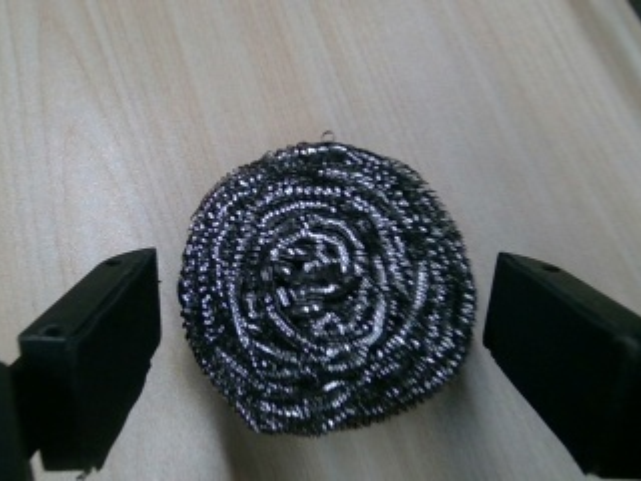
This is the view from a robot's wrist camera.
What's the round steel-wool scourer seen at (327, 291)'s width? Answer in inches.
roughly 2.2 in
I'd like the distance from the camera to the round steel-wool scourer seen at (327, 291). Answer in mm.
roughly 79 mm
